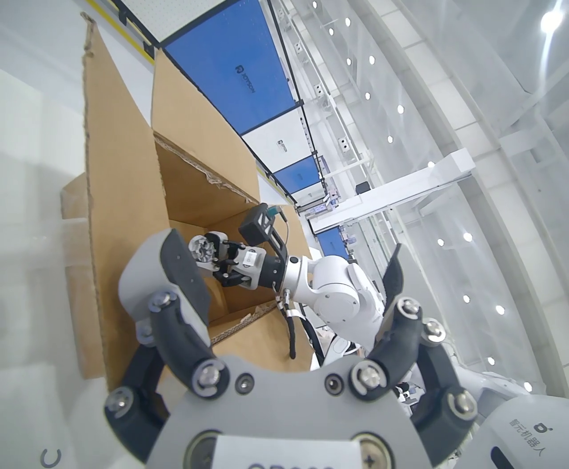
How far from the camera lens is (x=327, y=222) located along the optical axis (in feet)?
20.46

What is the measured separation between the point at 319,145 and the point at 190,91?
21.867 ft

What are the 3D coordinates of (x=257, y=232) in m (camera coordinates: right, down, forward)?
(-0.043, -0.003, 0.277)

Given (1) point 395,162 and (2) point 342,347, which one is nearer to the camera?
(2) point 342,347

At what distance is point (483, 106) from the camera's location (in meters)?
4.00

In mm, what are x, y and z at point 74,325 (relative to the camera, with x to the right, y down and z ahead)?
(-243, 102, 222)

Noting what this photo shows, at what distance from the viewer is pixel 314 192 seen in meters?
5.63

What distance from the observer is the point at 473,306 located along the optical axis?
5407 millimetres

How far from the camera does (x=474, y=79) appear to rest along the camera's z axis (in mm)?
3908

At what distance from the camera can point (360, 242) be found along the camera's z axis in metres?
6.90

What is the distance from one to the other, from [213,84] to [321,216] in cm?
462.5

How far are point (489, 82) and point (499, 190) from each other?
211.4cm

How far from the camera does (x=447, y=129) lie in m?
4.54

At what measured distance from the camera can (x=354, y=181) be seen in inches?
257.43

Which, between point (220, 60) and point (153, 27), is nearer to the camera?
point (153, 27)

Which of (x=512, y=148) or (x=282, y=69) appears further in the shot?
(x=512, y=148)

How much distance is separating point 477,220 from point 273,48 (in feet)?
17.23
